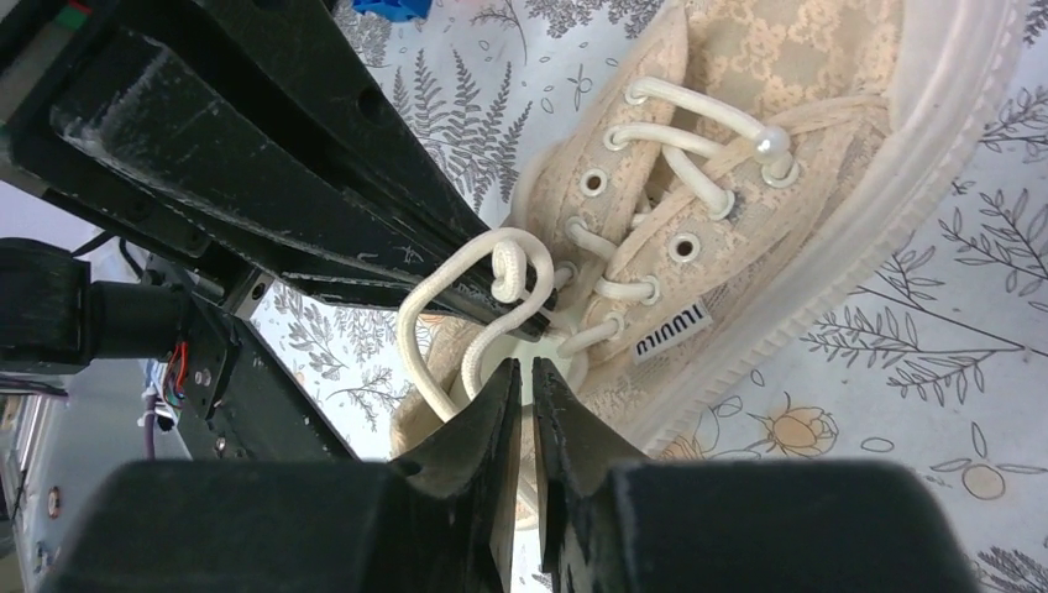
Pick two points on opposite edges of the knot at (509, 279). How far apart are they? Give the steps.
Real size ≈ 1.6 cm
Opposite edges: (508, 240), (510, 301)
Size in pixels = √((510 − 508)² + (301 − 240)²) = 61 px
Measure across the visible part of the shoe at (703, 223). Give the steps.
Real size ≈ 9.3 cm
Opposite edges: (585, 120), (813, 319)
Size in pixels = √((813 − 585)² + (319 − 120)²) = 303 px
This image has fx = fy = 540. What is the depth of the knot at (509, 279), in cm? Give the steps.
Distance from the camera = focal length × real size ÷ size in pixels = 540 × 1.6 ÷ 61 = 14.2 cm
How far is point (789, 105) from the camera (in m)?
0.156
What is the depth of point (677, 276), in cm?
14.8
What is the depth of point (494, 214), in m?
0.264
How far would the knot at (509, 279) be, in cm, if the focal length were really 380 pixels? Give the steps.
Distance from the camera = focal length × real size ÷ size in pixels = 380 × 1.6 ÷ 61 = 10.0 cm
